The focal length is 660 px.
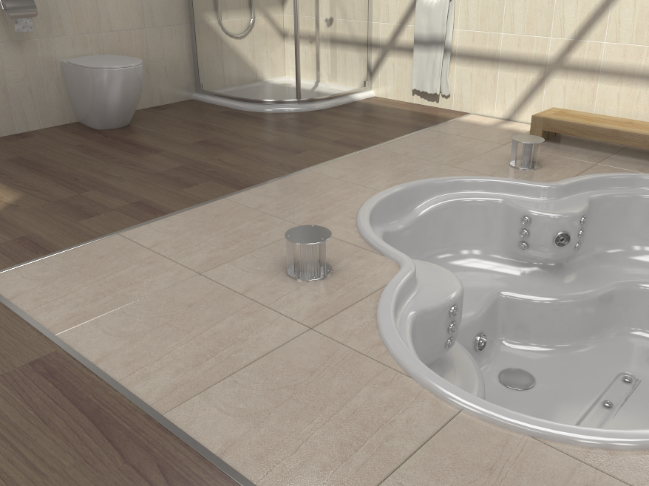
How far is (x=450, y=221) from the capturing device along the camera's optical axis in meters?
2.93

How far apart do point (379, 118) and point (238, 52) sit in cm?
100

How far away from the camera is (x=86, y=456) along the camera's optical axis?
1385 millimetres

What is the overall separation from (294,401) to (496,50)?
2990 mm

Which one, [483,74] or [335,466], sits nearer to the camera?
[335,466]

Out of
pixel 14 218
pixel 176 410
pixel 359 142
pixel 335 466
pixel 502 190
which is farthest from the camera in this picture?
pixel 359 142

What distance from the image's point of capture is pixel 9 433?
1.45m

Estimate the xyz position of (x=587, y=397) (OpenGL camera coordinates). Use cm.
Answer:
(102, -60, -254)

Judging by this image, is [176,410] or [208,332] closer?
[176,410]

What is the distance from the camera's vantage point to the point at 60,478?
1.33m

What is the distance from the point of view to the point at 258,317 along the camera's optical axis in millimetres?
1884

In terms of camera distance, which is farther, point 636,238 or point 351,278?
point 636,238

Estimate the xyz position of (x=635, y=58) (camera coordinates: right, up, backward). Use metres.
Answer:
(1.61, 0.96, -3.35)

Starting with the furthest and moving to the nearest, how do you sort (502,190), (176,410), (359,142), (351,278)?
1. (359,142)
2. (502,190)
3. (351,278)
4. (176,410)

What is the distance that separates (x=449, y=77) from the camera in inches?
163

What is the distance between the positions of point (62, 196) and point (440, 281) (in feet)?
5.48

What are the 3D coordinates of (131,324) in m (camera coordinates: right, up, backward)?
(-0.54, -0.23, -1.86)

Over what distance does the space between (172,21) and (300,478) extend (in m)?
3.66

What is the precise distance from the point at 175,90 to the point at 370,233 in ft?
8.51

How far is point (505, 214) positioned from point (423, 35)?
172 centimetres

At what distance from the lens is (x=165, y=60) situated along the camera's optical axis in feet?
14.2

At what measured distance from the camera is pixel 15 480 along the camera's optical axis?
1.33 m

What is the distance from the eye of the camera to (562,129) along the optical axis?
339cm
